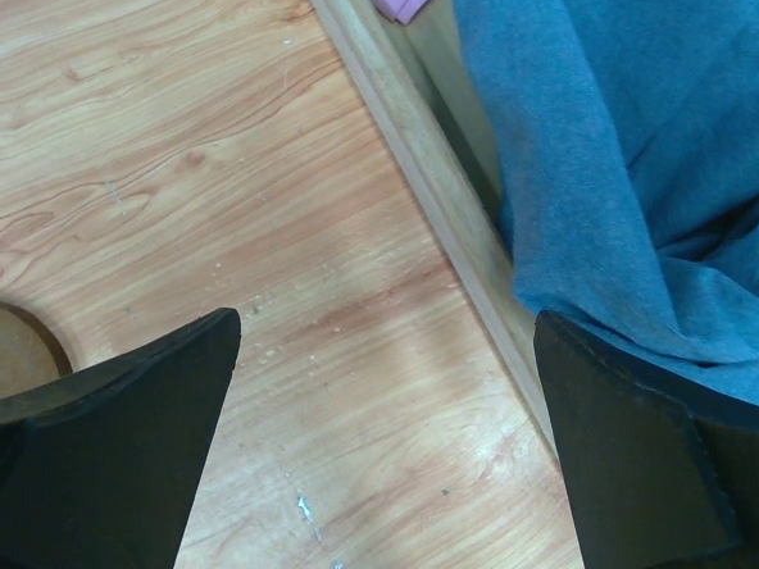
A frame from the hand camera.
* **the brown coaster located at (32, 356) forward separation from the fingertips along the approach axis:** 4.0 centimeters
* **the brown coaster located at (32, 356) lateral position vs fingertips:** Left by 17.9 centimeters
